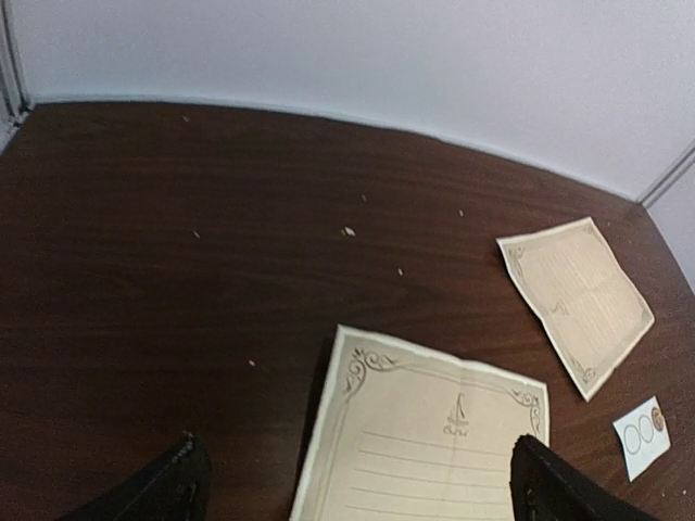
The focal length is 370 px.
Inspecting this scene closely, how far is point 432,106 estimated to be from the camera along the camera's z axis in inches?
17.38

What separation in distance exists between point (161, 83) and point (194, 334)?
31.1cm

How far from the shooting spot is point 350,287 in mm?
279

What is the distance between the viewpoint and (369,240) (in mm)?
312

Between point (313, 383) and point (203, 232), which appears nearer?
point (313, 383)

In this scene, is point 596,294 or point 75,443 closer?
point 75,443

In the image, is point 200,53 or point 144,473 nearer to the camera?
point 144,473

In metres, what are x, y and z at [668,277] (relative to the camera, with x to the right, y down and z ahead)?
(0.577, 0.011, 0.510)

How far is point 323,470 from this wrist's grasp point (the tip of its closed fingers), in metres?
0.13

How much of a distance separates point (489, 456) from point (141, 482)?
0.24 m

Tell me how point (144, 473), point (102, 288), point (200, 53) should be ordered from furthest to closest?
1. point (200, 53)
2. point (102, 288)
3. point (144, 473)

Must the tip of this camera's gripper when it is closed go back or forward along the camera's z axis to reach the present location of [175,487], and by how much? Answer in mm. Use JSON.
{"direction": "back", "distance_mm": 21}

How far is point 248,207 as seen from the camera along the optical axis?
29.0 centimetres

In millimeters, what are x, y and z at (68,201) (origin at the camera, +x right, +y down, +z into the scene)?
(-239, -58, 236)

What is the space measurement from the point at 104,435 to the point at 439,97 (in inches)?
19.27

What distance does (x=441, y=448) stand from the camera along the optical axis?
0.23m

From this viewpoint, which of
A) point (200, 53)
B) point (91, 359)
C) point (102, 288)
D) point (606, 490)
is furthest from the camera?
point (200, 53)

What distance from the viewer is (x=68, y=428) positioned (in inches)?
6.19

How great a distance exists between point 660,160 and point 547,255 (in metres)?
0.53

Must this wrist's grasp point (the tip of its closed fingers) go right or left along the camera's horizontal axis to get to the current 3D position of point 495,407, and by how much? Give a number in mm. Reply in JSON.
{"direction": "right", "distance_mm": 107}

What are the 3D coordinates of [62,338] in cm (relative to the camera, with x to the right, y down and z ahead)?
(-19.3, 4.4, 18.3)

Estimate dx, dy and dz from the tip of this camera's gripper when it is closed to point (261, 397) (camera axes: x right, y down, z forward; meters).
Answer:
(-0.060, 0.025, 0.119)

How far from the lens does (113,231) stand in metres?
0.24

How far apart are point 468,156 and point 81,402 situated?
0.48 meters

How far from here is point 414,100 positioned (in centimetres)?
43.1

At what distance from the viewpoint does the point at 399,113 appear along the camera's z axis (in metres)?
0.44

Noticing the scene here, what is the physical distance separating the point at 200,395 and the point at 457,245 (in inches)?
10.26
